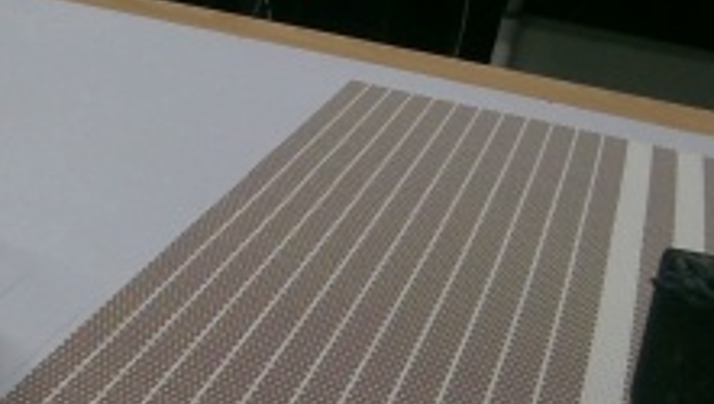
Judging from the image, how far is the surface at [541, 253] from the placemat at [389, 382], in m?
0.100m or so.
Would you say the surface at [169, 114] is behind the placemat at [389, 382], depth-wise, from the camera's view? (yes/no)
Yes
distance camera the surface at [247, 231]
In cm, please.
Looks like 27.8cm.
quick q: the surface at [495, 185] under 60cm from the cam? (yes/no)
Yes
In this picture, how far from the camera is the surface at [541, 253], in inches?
The surface at [541, 253] sits about 11.3in away.
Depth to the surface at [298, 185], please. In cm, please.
Roughly 31.2cm.
